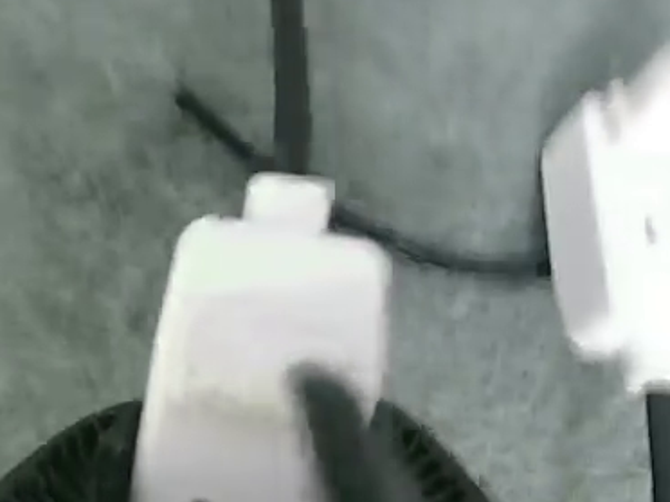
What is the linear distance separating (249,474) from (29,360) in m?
0.07

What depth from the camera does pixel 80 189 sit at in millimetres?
155

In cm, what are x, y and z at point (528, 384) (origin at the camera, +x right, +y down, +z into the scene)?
(4.0, 2.8, 17.6)

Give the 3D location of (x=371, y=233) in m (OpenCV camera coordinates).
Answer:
(0.008, -0.004, 0.171)

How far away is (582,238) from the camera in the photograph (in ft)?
0.52

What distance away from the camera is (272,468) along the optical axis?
106mm

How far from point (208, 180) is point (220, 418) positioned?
65 mm

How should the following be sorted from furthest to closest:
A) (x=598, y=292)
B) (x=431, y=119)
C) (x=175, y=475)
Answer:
(x=431, y=119) > (x=598, y=292) > (x=175, y=475)

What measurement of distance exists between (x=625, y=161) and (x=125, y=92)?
9.5 centimetres

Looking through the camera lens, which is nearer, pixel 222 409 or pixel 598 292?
pixel 222 409

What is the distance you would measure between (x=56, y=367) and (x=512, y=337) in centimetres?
9.3

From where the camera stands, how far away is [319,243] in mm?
114

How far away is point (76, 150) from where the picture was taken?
15.5cm

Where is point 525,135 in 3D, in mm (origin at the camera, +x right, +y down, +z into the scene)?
(40, -24, 179)

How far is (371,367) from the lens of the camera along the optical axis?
0.11m

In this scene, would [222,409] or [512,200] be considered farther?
[512,200]

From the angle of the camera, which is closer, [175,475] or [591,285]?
[175,475]

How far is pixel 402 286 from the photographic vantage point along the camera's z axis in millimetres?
172

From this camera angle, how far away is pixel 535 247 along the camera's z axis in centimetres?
17.8

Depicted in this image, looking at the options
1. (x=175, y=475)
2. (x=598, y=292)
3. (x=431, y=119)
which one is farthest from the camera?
(x=431, y=119)

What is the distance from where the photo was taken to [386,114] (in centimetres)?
17.3

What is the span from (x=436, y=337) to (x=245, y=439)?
0.07 metres
